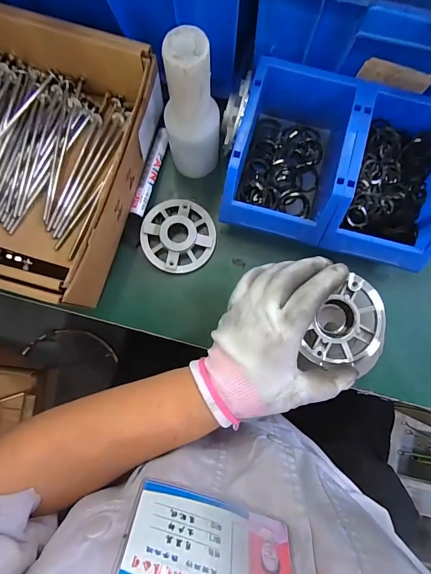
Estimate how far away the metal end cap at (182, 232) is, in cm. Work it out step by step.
Edges: (139, 236), (216, 236)
True size ≈ 8.2 cm
Size in the image = 216 − 139 = 77 px
Focal length ≈ 330 px
Depth = focal length × true size ÷ size in the image = 330 × 8.2 ÷ 77 = 35.1 cm
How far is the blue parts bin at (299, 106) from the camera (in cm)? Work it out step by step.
Edges: (318, 70), (276, 234)
True size ≈ 17.3 cm
Size in the image = √((318 − 276)² + (234 − 70)²) = 169 px
Depth = focal length × true size ÷ size in the image = 330 × 17.3 ÷ 169 = 33.8 cm
